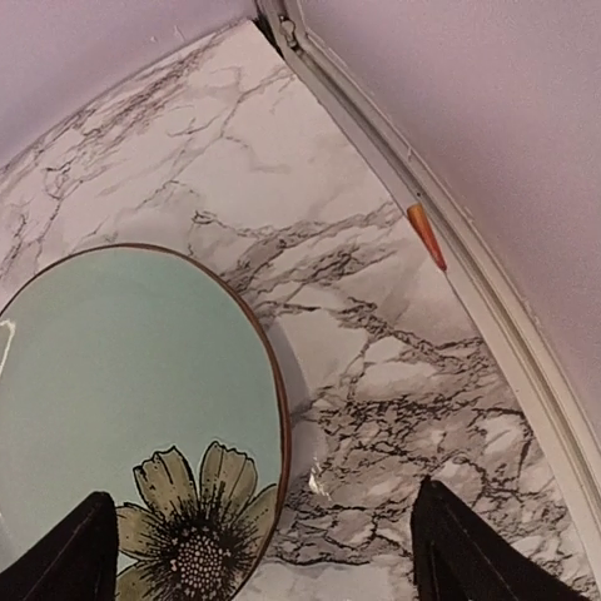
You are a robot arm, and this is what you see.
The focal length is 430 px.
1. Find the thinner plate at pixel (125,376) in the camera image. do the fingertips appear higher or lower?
lower
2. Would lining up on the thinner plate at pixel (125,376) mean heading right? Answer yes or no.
no
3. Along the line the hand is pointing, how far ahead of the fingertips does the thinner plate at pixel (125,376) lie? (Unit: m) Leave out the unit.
0.110
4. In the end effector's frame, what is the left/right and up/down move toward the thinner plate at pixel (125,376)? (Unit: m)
left by 0.067 and down by 0.040
